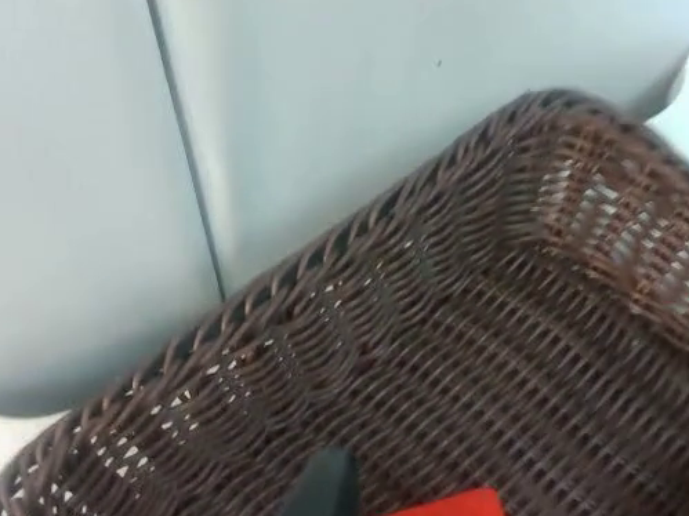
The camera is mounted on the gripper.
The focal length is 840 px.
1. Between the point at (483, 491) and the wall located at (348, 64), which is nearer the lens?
The point at (483, 491)
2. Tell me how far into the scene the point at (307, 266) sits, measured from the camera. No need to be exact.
0.31 m
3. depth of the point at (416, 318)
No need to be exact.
0.36 m
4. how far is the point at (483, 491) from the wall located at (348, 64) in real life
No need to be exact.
0.16 m
